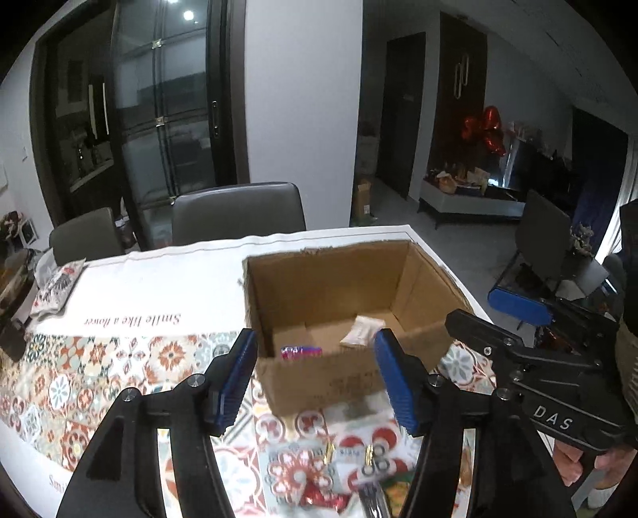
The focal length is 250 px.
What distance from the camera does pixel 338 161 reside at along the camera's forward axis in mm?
1283

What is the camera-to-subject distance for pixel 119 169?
3.427 ft

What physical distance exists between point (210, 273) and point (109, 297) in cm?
27.7

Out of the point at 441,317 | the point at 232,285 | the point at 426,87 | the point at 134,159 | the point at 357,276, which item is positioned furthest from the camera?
the point at 426,87

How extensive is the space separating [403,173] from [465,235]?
107.6cm

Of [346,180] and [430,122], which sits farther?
[430,122]

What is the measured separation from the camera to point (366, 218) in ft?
5.205

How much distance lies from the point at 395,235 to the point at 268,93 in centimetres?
96.1

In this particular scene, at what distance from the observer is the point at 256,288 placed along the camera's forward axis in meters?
0.315

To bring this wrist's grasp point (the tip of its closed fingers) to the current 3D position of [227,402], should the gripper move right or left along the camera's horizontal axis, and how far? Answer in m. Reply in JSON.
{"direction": "left", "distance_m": 0.031}

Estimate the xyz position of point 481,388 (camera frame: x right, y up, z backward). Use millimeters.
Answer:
(265, -188, -294)

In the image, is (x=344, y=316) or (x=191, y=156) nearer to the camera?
(x=344, y=316)

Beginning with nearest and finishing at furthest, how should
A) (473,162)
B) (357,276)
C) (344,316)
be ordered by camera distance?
(357,276) < (344,316) < (473,162)

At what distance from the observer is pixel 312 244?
0.595m

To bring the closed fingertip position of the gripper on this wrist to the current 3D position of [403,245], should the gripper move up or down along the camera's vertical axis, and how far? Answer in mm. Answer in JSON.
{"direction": "up", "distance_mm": 71}

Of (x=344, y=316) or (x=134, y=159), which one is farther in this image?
(x=134, y=159)

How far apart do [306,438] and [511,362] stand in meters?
0.266

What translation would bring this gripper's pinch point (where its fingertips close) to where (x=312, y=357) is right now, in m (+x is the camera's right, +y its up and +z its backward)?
(-0.003, -0.034, -0.056)

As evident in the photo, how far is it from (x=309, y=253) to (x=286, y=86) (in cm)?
112.0

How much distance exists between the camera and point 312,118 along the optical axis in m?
1.098

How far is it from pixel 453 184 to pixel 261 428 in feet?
7.751

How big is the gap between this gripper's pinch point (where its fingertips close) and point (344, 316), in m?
0.273

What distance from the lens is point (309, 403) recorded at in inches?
10.26

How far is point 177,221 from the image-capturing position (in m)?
0.592

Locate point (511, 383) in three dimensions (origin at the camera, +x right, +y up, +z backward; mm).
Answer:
(83, -48, -71)

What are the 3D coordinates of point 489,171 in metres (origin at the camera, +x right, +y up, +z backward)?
(2.080, 1.196, -2.225)

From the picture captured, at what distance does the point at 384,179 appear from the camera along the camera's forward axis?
3.200 meters
